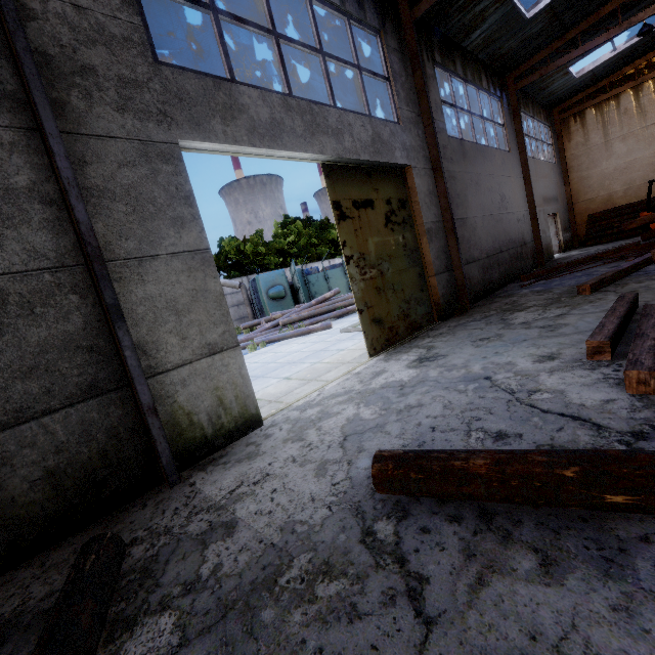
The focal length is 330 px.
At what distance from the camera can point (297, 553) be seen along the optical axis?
2213mm

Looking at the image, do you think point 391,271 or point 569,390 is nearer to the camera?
point 569,390

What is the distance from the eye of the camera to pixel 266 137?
5043mm

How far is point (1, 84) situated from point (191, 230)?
2005 millimetres

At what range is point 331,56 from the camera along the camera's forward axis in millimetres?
6293

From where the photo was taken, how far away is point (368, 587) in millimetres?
1837

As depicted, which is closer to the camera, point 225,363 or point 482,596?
point 482,596

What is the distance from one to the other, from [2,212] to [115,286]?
3.46 feet

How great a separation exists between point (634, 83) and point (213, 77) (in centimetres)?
2224

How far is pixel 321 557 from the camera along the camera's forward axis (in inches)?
83.7

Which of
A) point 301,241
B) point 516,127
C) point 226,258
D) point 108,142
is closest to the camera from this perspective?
point 108,142

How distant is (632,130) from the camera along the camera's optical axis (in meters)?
16.8

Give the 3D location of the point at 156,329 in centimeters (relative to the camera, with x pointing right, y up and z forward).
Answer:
(-198, -2, 378)

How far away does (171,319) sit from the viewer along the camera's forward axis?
390 cm

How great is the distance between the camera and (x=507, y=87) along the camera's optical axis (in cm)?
1334

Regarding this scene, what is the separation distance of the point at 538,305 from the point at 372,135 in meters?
5.24

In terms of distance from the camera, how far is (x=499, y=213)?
1164cm

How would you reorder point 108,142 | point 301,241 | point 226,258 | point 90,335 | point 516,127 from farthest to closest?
point 301,241
point 226,258
point 516,127
point 108,142
point 90,335

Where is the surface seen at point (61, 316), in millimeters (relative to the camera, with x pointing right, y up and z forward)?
(-2605, 105, 3213)

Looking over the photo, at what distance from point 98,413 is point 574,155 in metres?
24.9

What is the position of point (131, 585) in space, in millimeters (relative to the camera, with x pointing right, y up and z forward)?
(-1383, -1823, 2311)

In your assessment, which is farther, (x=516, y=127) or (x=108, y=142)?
(x=516, y=127)

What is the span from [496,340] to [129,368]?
549cm
